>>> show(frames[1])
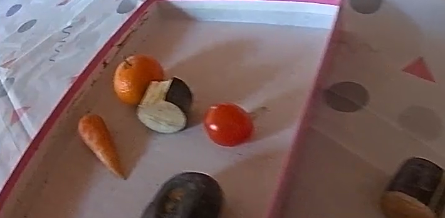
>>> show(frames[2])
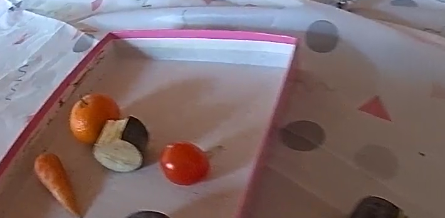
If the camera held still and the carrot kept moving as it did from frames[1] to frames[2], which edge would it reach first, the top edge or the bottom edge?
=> the bottom edge
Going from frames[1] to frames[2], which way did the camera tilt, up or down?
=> up
